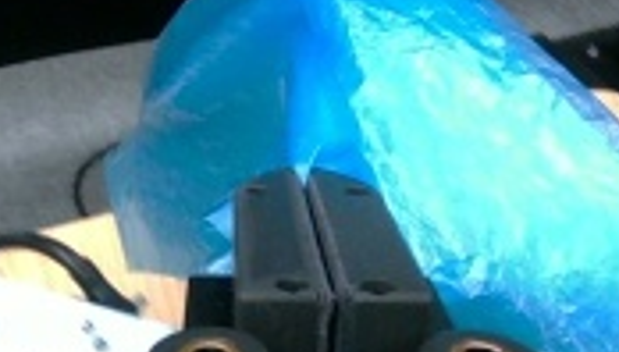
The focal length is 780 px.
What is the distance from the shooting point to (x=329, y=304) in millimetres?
80

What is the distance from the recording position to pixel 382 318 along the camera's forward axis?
7.8 centimetres

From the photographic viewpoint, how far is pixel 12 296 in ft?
0.72

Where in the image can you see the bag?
(521, 204)

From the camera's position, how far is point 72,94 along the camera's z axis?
158.7cm

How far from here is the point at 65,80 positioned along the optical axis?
1618 millimetres
